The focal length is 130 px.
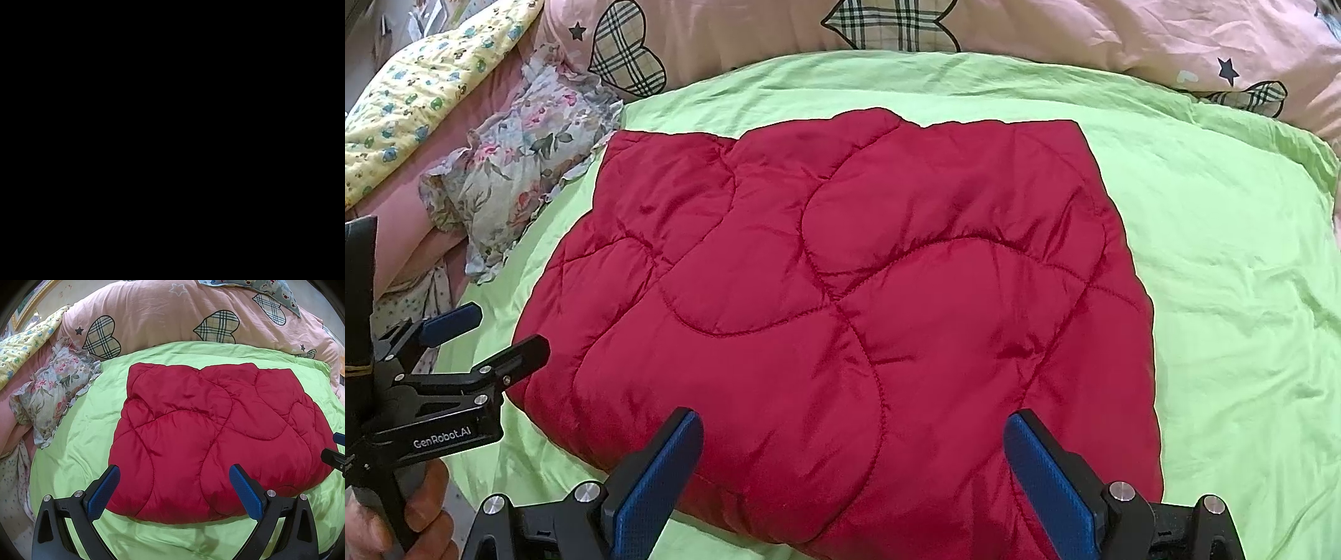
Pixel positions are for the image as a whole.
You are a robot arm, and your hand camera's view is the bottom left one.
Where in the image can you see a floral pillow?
[52,394]

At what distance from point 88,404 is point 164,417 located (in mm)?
360

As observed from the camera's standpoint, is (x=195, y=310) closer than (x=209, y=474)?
No

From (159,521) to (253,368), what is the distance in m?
0.372

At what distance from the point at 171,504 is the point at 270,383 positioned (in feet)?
0.978

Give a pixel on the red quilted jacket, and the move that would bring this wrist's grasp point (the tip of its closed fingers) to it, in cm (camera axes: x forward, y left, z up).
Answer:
(213, 435), offset (6.4, -6.0, 1.8)

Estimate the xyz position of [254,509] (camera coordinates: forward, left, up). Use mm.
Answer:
(61, -51, -55)

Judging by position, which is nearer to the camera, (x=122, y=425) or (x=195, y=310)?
(x=122, y=425)

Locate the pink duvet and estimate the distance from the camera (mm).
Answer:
(155, 317), 374 mm

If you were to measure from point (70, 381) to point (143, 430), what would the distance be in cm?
46.5

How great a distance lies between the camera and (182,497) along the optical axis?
15.5 centimetres

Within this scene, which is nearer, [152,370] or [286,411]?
[286,411]

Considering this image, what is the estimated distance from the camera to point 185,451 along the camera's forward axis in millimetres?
189

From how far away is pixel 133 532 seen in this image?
188mm

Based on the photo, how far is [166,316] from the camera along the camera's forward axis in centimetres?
37.7

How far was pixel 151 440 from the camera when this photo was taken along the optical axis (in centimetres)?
20.7

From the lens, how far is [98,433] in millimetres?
341

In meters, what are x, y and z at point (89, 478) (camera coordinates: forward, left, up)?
(0.266, 0.210, -0.135)

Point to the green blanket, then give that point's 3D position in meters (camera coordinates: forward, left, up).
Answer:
(86, 431), at (0.353, 0.270, -0.022)

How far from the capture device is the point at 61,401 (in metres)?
0.384

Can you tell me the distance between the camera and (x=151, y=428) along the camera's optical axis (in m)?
0.220
